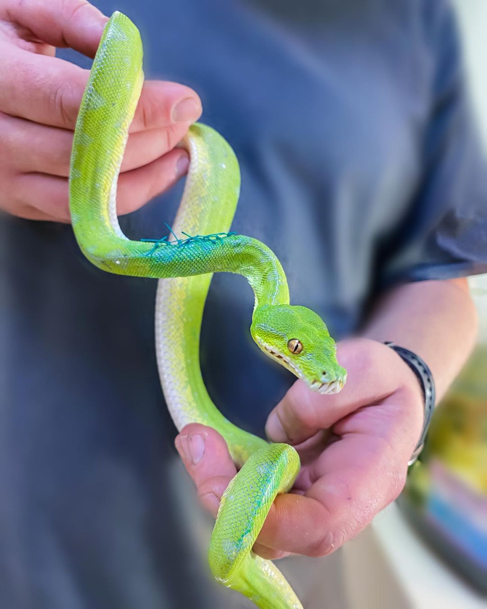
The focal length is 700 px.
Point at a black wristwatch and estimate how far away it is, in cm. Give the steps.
Location: (425, 387)
Edges: (411, 351), (417, 458)
Size in pixels = √((417 - 411)² + (458 - 351)²) = 107 px
Physical size ≈ 6.2 cm
Distance from the camera = focal length × physical size / size in pixels = 700 × 6.2 / 107 = 40.6 cm
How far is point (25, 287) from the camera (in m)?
0.42
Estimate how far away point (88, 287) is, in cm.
40.9
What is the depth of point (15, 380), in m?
0.42
